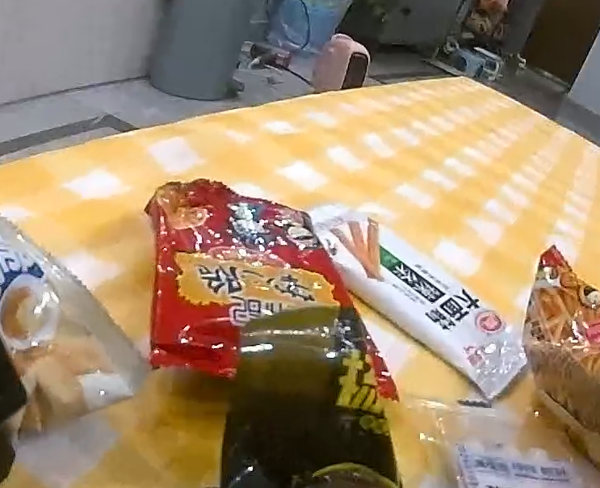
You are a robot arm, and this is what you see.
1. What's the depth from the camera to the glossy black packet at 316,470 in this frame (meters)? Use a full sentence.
The camera is 0.116 meters from the glossy black packet at 316,470.
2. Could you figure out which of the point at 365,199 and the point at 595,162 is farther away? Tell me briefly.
That would be the point at 595,162.
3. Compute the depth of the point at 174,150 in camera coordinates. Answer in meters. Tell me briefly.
The camera is 0.336 meters from the point at 174,150.
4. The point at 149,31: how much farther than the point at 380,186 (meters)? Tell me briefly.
Just about 1.302 meters.
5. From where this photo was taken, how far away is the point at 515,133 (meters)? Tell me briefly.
Roughly 0.709 meters.
